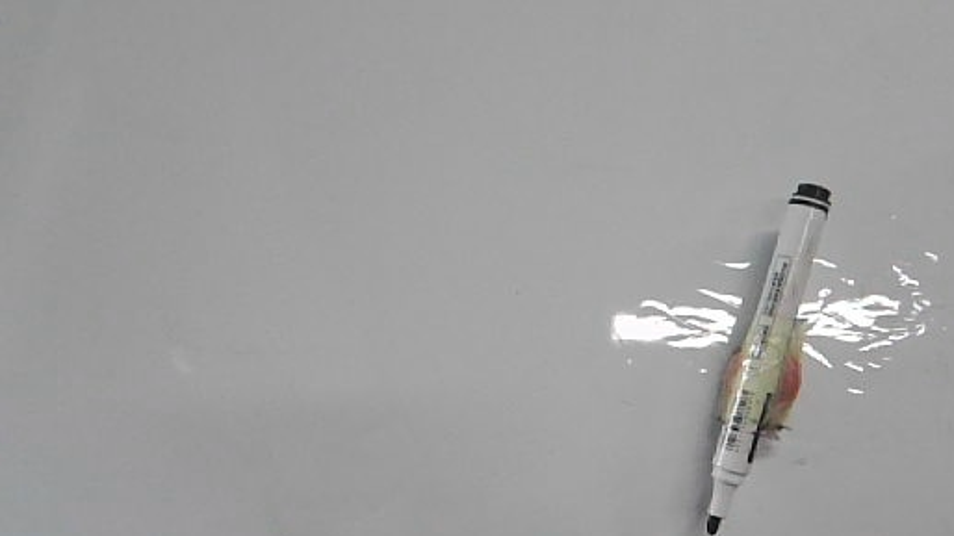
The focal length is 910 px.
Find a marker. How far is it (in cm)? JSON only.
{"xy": [767, 340], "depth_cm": 34.1}
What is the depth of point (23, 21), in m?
0.351
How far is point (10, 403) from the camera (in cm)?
35.2
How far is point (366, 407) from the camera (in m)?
0.357
